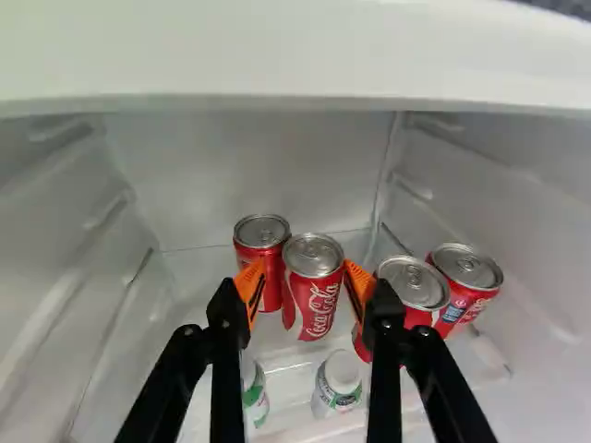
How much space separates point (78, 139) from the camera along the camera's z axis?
0.682 ft

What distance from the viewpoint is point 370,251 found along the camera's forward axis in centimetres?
43.0

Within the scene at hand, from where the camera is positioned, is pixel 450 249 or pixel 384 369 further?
pixel 450 249

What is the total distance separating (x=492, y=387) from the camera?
23.2 centimetres

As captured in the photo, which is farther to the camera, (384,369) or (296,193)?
(296,193)

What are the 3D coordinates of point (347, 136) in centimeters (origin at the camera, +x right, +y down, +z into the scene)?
(6.2, -13.6, 31.7)

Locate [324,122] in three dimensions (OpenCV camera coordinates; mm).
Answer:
(28, -148, 300)

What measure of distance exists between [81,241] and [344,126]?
1.069 feet

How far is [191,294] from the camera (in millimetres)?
391

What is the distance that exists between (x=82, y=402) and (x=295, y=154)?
0.339 metres

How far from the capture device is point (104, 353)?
21.4cm

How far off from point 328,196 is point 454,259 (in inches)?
8.41

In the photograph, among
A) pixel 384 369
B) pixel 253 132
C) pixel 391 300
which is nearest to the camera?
pixel 384 369

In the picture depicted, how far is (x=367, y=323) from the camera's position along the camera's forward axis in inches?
5.10

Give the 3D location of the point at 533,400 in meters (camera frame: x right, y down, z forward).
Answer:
(0.211, 0.156, 0.193)

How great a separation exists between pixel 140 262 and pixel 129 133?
16.4cm

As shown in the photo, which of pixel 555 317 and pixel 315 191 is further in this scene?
pixel 315 191

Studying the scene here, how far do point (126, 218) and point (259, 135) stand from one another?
198 millimetres

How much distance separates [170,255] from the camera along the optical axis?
0.353 meters

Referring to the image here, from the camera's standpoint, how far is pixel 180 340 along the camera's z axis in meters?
0.114

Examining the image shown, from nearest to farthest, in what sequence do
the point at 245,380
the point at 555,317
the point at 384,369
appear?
the point at 384,369, the point at 555,317, the point at 245,380

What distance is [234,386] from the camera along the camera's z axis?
0.093 meters

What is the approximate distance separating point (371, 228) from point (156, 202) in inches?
13.84
